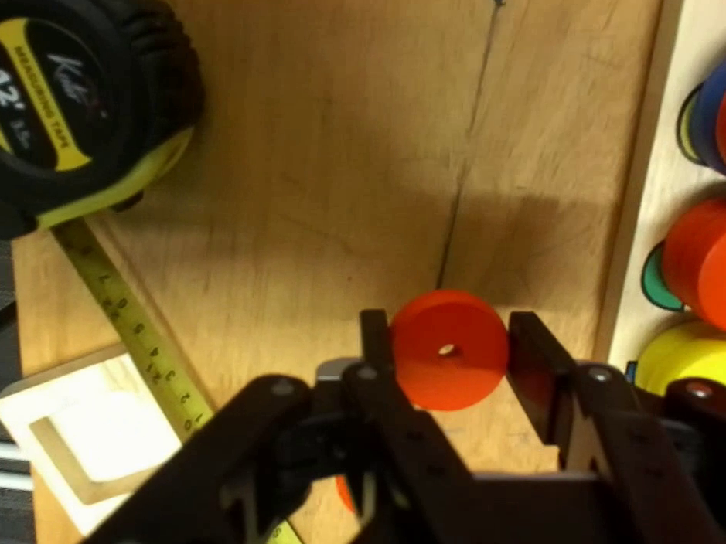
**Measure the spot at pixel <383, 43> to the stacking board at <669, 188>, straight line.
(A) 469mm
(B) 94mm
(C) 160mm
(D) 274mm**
(B)

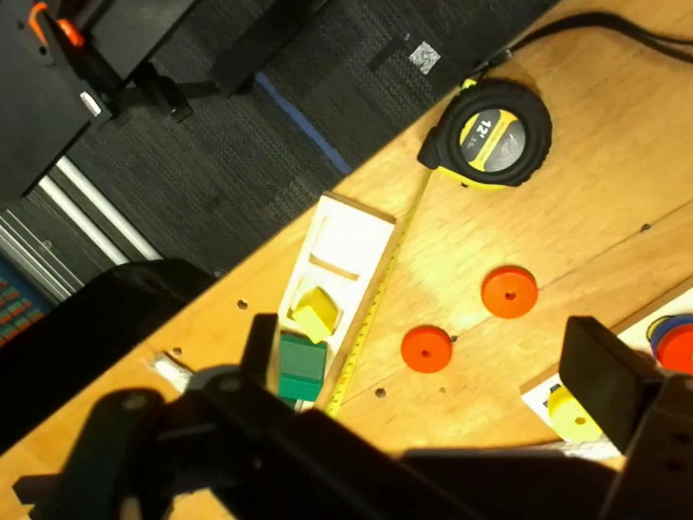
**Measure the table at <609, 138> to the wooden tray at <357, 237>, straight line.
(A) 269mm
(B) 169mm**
(B)

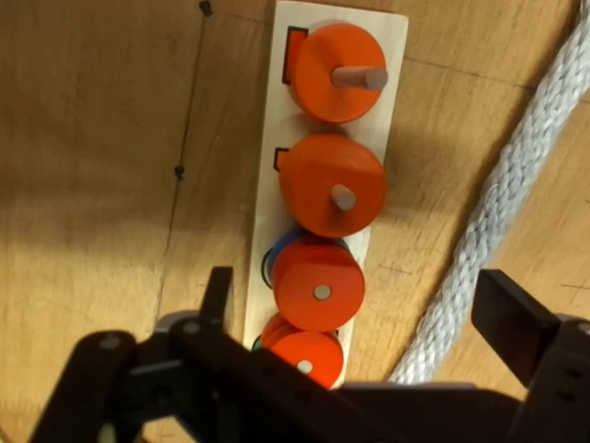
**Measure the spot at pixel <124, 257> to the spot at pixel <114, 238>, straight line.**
10mm

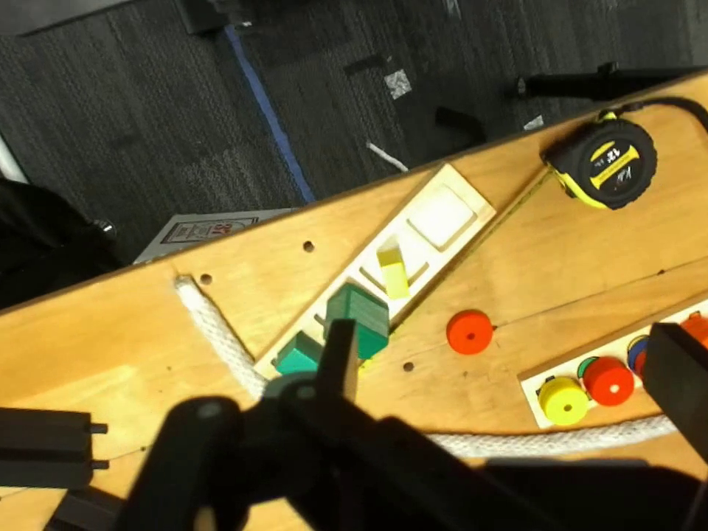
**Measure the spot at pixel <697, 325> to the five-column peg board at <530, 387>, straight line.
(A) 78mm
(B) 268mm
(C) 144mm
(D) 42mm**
(C)

